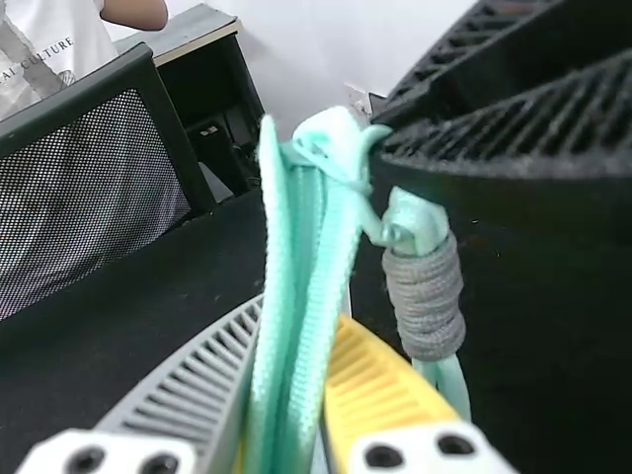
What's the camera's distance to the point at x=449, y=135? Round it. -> 11 centimetres.
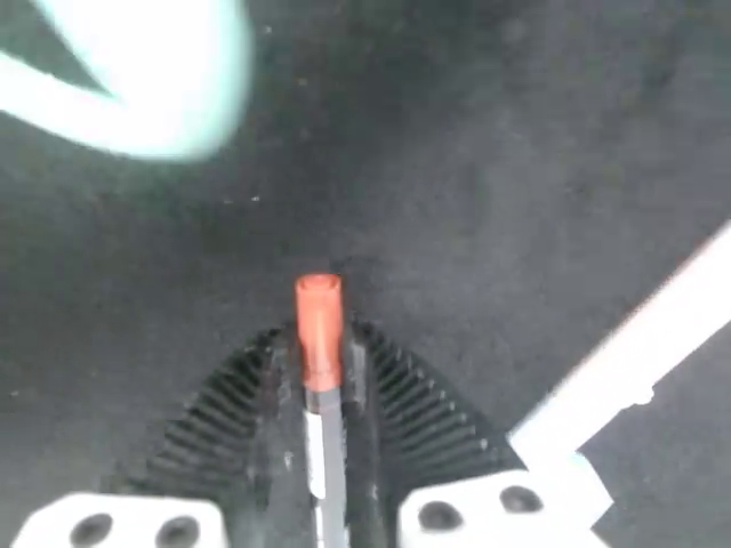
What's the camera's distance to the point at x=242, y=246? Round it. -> 12 centimetres.
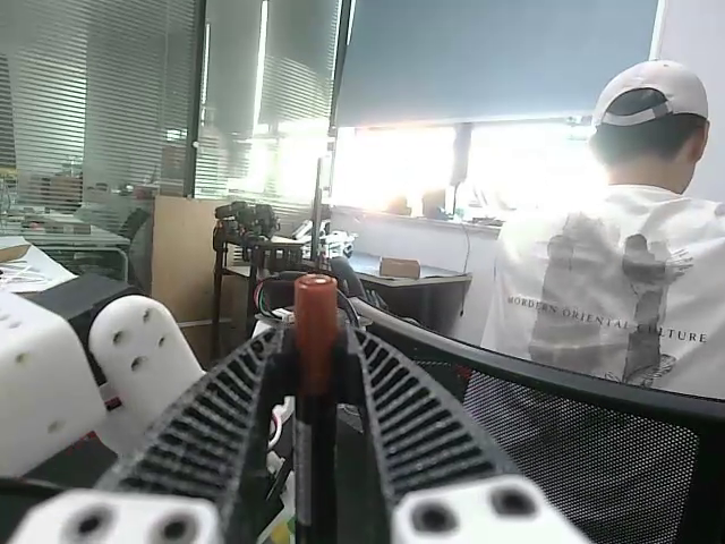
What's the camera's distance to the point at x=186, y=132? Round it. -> 319 centimetres.
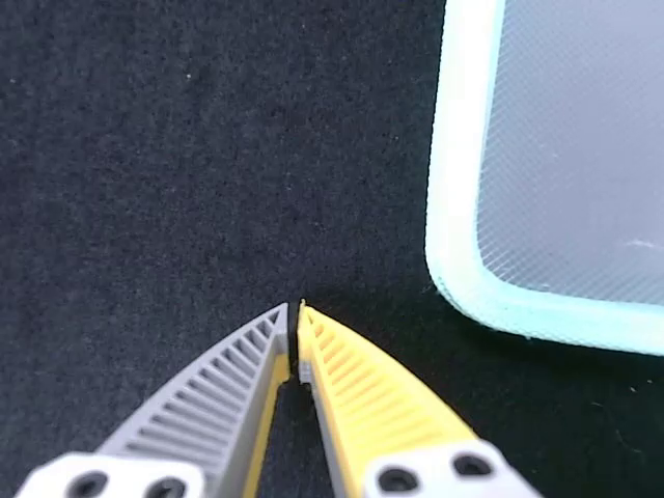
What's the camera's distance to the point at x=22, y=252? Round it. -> 17 centimetres.
